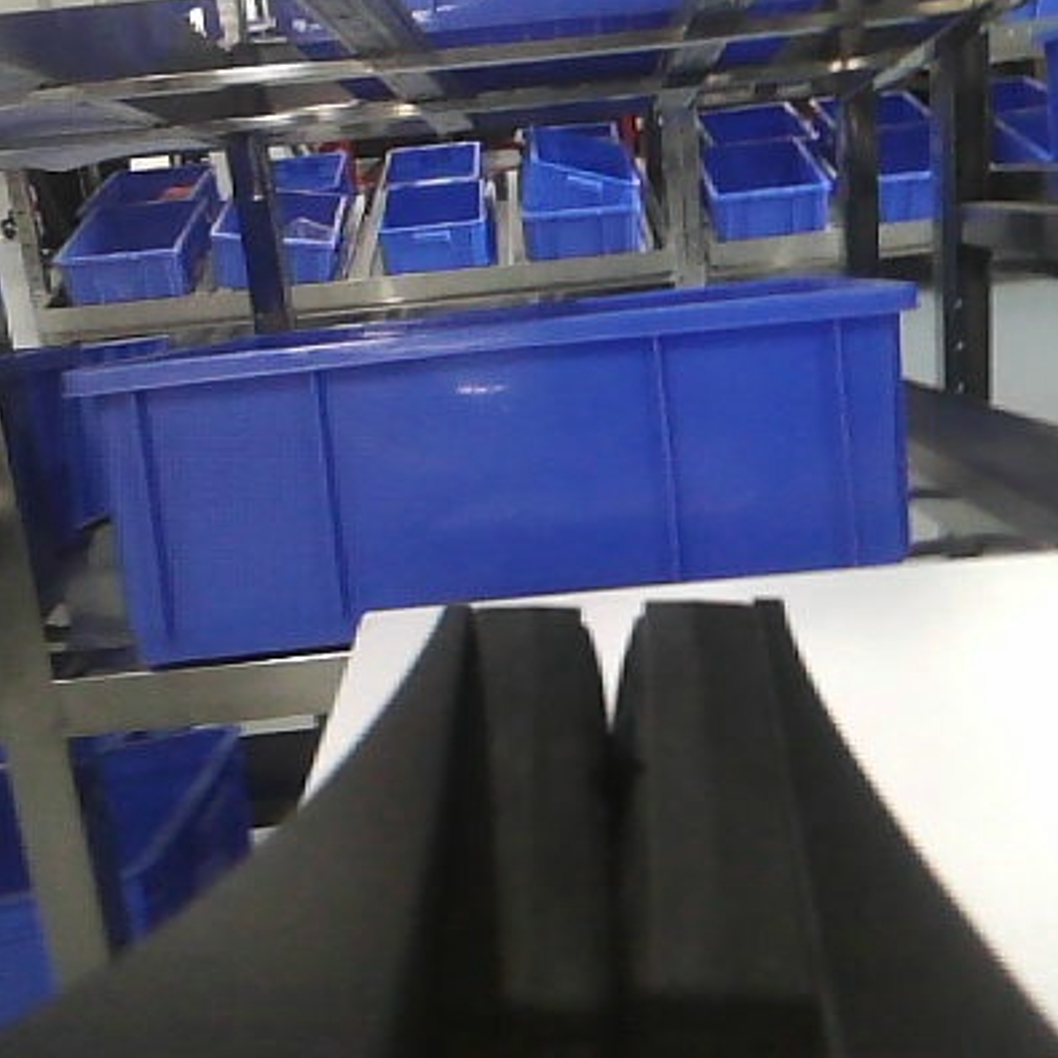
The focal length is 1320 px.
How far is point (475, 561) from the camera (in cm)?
74.1
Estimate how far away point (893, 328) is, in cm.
73.1
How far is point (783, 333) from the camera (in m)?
0.724
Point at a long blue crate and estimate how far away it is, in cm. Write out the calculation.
Pixel: (510, 459)
Opposite edges: (115, 520), (903, 413)
Span in pixels = sqrt((903 - 115)^2 + (520 - 413)^2) = 795 px
Physical span ≈ 44.3 cm
Distance from the camera = focal length * physical span / span in pixels = 1320 * 44.3 / 795 = 73.6 cm
